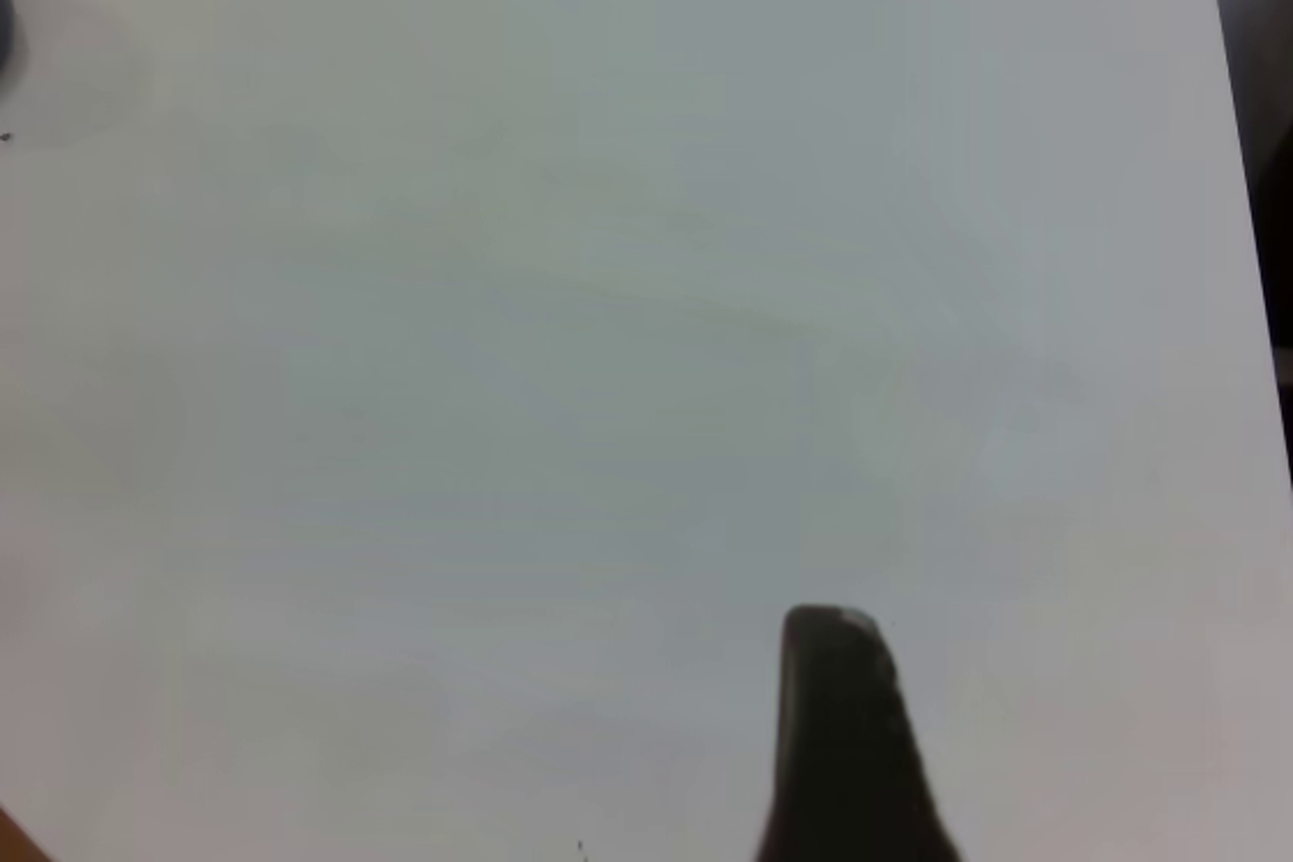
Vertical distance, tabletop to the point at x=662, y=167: 0.0 inches
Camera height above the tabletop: 18.3 inches
